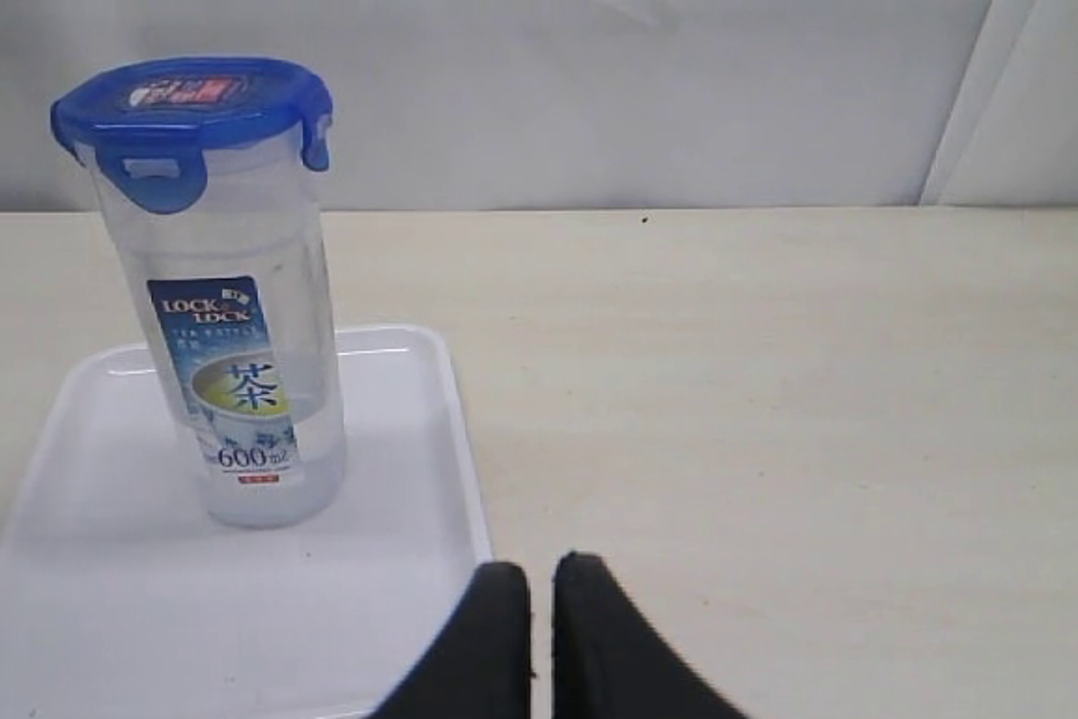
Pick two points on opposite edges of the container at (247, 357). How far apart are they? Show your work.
Physical span ≈ 18.9 cm
Edge pixels: (169, 59), (341, 481)
Apparent span = √((341 - 169)² + (481 - 59)²) = 456 px
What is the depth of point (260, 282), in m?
0.32
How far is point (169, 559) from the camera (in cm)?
39.5
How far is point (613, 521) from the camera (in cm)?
41.4
